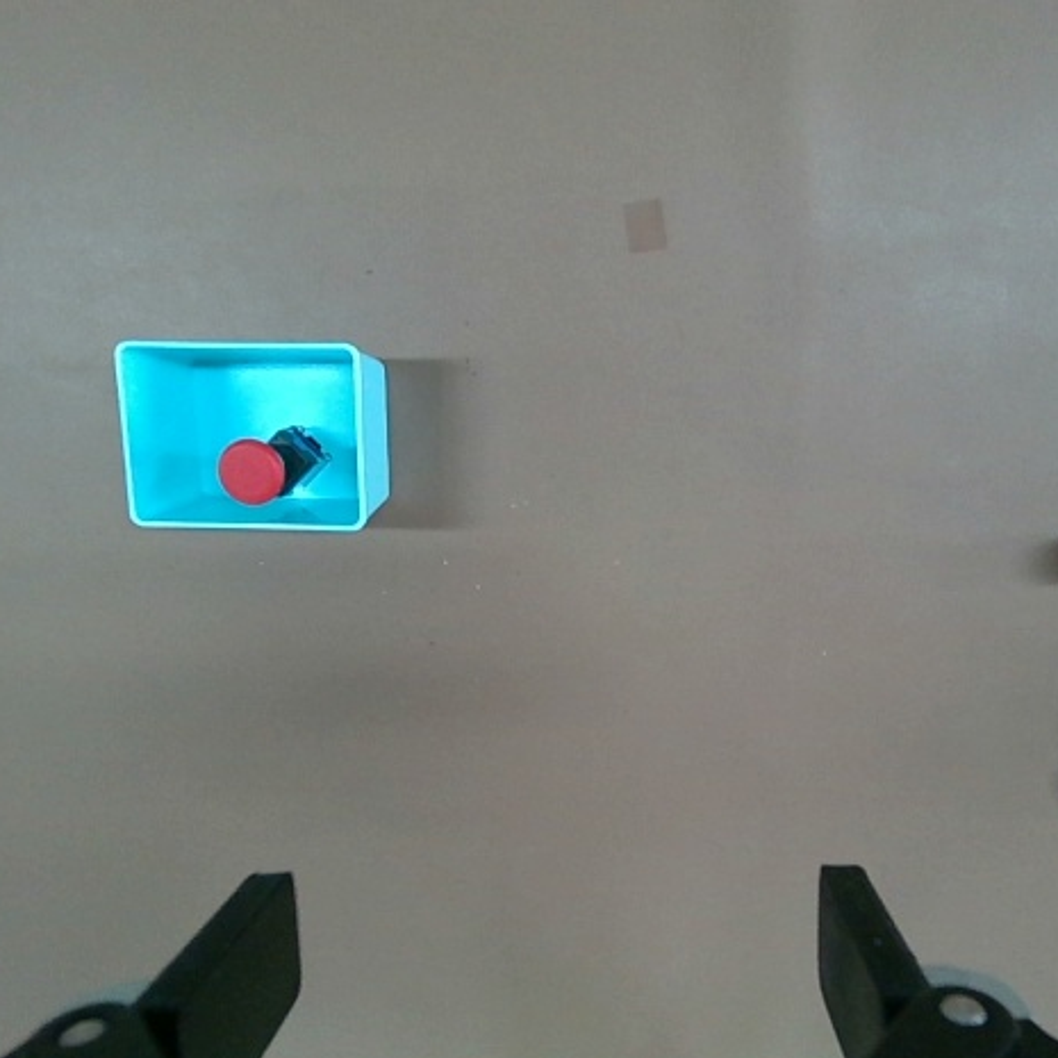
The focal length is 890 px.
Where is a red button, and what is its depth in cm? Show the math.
Location: (251, 467)
Opposite edges: (219, 472), (285, 472)
Size in pixels = 285 − 219 = 66 px
True size ≈ 3.8 cm
Distance = focal length × true size / size in pixels = 890 × 3.8 / 66 = 51.2 cm
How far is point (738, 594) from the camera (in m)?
0.588
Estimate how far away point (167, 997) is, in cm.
11.4
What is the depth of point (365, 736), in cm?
61.9
